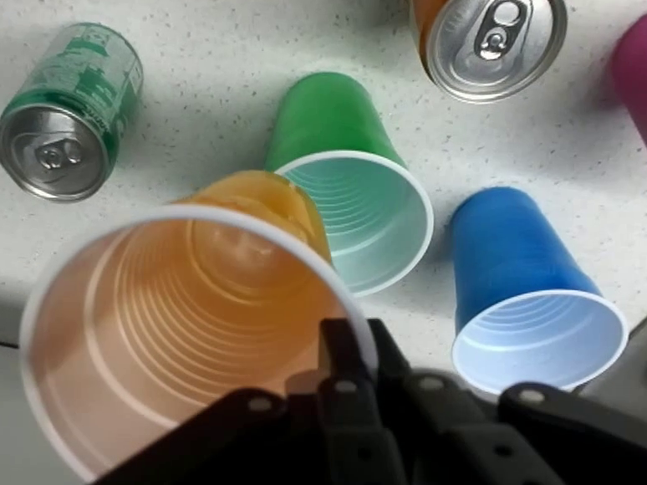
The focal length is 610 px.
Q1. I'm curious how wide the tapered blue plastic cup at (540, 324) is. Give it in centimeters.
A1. 8.4 centimeters

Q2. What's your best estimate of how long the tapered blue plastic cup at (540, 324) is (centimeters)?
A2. 12.8 centimeters

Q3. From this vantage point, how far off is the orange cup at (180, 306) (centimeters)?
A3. 22.0 centimeters

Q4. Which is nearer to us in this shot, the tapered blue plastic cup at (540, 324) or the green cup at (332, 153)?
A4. the green cup

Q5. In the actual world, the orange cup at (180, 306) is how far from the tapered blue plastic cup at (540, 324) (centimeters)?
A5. 26.1 centimeters

